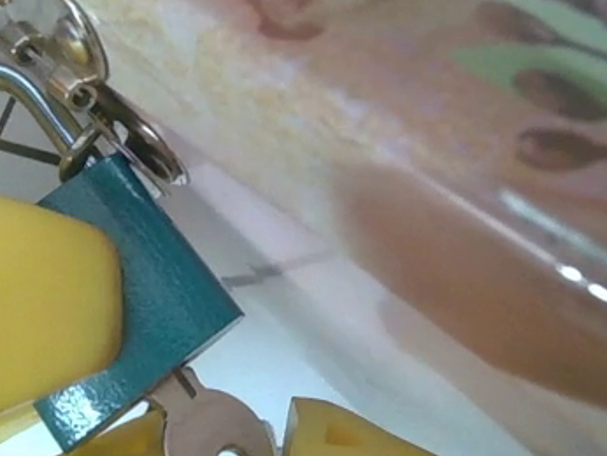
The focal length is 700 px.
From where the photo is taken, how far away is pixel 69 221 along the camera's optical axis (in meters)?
0.072

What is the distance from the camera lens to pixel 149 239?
0.077m

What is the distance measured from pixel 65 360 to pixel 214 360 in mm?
114

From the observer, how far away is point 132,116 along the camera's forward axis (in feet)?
0.251

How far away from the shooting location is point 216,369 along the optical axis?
17.9cm

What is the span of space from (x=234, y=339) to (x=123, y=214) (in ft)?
0.351

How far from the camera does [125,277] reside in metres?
0.076

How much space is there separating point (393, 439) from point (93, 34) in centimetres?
5.6

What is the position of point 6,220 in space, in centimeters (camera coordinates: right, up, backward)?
(-3.0, 0.1, -6.6)

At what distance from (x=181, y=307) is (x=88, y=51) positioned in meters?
0.030

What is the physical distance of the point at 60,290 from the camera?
0.069 meters

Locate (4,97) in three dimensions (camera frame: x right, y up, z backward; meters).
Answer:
(-0.107, 0.047, -0.235)

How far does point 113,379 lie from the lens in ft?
0.243

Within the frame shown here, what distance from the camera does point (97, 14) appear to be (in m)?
0.066

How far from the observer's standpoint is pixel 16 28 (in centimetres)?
7.8

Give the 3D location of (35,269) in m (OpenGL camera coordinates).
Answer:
(-0.027, -0.004, -0.067)
